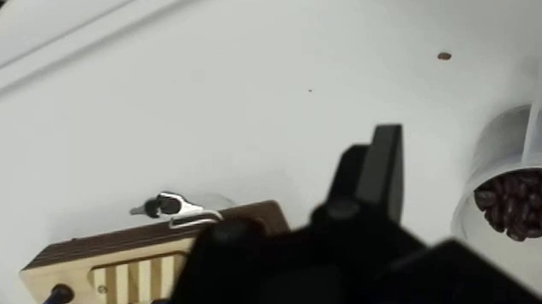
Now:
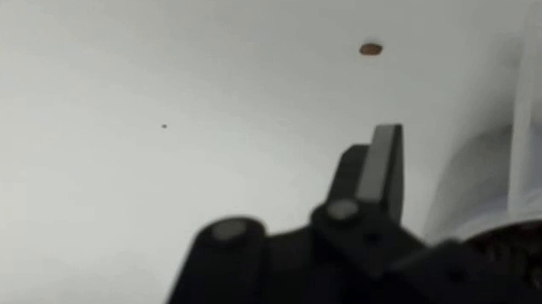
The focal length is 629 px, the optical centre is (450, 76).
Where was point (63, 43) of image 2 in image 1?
[253, 35]
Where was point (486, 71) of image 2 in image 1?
[512, 75]
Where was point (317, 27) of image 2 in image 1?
[411, 40]
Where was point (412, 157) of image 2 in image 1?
[461, 122]
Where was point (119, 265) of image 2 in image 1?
[269, 171]
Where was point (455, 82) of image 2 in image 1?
[493, 80]
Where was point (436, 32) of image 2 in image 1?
[484, 49]
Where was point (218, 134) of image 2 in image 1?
[342, 97]
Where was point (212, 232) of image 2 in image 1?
on the gripper
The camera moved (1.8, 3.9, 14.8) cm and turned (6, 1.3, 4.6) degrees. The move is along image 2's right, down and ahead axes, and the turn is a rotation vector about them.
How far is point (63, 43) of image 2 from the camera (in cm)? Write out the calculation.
In image 1: (253, 35)
Lens distortion: small
Corrected for the turn = (253, 35) rotated by (-6, -1.3, -4.6) degrees = (237, 117)
Parallax in x = 237 - 63 = 174 px
Pixels from centre = 237 - 450 = -213 px
Depth = (focal length · move right - pixels from centre · move ahead) / parallax = (629 · 1.8 - (-213) · 14.8) / 174 = (1132.2 - (-3152.4)) / 174 = 4284.6 / 174 = 24.6 cm
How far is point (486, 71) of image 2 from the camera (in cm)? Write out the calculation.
In image 1: (512, 75)
Lens distortion: small
Corrected for the turn = (512, 75) rotated by (-6, -1.3, -4.6) degrees = (500, 137)
Parallax in y = 137 - 71 = 66 px
Pixels from centre = 137 - 76 = 61 px
Depth = (focal length · move down - pixels from centre · move ahead) / parallax = (629 · 3.9 - 61 · 14.8) / 66 = (2453.1 - 902.8) / 66 = 1550.3 / 66 = 23.5 cm
